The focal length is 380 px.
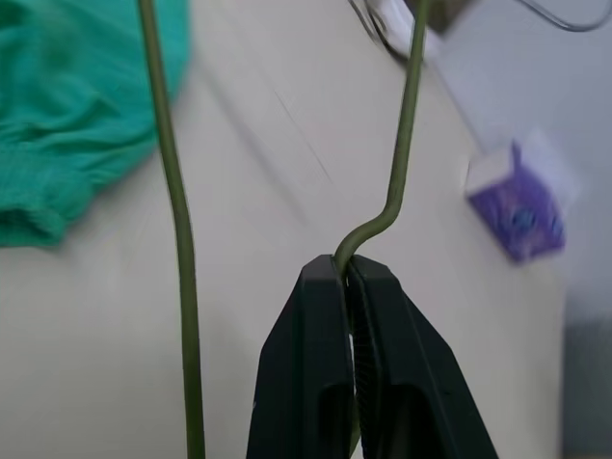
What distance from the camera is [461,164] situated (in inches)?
21.25

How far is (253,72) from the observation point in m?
0.290

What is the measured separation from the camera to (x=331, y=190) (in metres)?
0.300

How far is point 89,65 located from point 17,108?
0.037 m

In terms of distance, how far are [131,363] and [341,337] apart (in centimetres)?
11.5

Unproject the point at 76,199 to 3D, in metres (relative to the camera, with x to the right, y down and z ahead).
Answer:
(-0.093, -0.012, 0.152)

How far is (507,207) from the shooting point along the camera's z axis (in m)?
0.471

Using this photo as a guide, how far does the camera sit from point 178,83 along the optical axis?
224 millimetres

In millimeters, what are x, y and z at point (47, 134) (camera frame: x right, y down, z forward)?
(-106, -39, 153)

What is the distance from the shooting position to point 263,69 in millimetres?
301

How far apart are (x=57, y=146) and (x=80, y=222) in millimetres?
33

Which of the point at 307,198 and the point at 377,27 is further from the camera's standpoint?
the point at 377,27

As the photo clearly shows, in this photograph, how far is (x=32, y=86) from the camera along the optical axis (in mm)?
152

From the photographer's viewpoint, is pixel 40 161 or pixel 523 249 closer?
pixel 40 161

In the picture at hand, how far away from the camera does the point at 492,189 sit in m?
0.467

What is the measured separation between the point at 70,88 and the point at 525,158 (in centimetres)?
56.0

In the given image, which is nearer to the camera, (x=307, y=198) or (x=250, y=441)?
(x=250, y=441)

